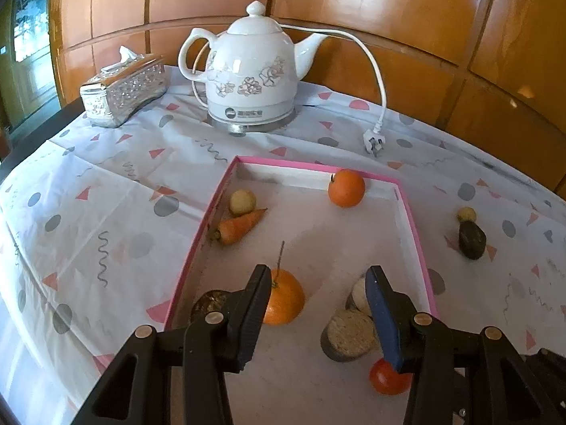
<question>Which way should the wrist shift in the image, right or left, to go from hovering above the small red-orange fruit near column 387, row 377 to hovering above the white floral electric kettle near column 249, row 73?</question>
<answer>left</answer>
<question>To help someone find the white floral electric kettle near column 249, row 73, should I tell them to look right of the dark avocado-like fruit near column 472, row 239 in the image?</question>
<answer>no</answer>
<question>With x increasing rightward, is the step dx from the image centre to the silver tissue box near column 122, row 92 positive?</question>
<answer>no</answer>
